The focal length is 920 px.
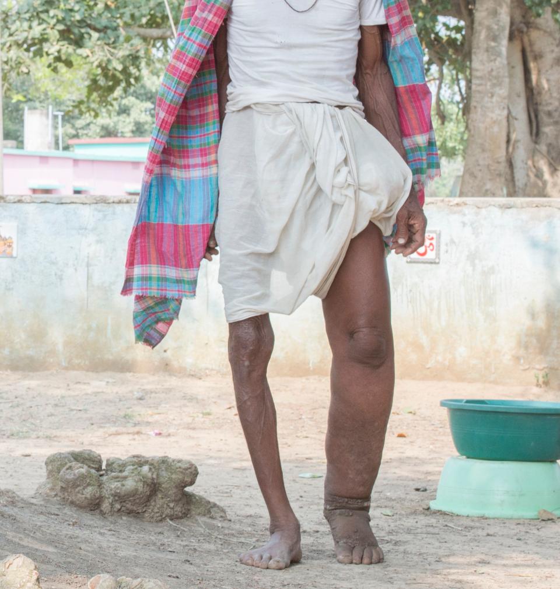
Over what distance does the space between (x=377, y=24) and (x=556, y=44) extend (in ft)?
23.8

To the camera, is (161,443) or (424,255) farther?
(424,255)

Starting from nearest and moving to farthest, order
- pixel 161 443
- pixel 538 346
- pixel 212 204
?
pixel 212 204 → pixel 161 443 → pixel 538 346

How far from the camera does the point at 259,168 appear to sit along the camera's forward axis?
266cm

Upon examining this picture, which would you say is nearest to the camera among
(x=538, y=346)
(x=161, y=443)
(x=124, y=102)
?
(x=161, y=443)

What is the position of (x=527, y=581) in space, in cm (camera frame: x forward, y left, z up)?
(249, -67, -78)

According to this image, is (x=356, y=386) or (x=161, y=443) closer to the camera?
(x=356, y=386)

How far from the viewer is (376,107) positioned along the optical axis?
113 inches

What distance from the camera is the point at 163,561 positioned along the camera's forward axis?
251 centimetres

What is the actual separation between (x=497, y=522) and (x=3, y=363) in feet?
17.8

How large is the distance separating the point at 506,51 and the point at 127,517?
705cm

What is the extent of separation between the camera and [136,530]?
3006 mm

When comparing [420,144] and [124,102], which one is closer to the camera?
[420,144]

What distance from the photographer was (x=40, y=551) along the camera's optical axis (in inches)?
92.0

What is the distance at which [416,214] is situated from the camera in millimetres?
2748

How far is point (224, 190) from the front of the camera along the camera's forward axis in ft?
8.95

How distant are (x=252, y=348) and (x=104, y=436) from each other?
3257 millimetres

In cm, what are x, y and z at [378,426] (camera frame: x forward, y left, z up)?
(269, -29, -39)

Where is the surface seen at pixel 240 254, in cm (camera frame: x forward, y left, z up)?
(266, 12, 12)

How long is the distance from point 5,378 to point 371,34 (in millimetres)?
5723

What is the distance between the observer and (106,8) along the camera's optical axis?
37.4 feet

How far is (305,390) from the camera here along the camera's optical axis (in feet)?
23.8

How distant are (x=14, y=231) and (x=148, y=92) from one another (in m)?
42.7
